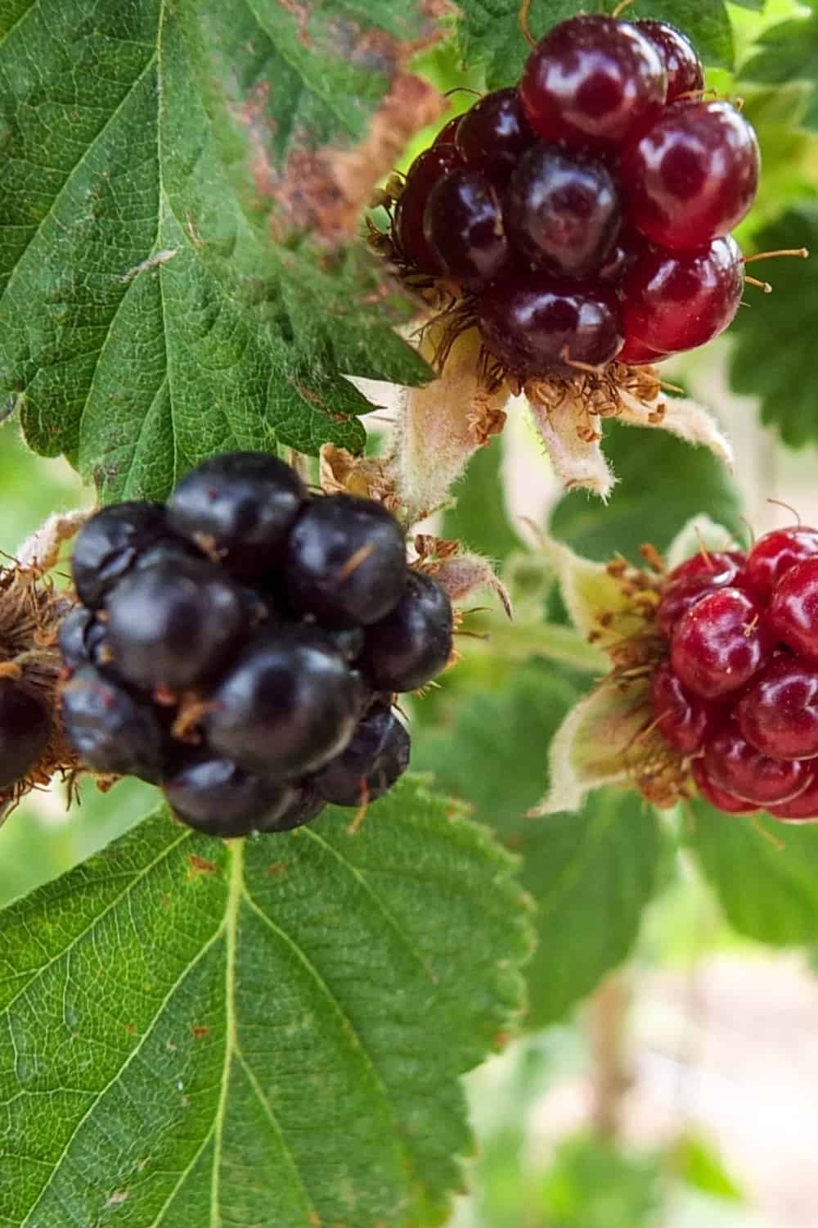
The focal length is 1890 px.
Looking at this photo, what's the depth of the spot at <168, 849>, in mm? 133
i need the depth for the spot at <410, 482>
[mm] 112
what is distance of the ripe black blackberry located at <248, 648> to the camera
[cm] 9.0
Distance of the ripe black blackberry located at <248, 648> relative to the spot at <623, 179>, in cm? 3.4
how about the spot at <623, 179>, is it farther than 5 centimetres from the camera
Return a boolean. True
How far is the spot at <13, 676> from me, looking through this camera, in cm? 10.5
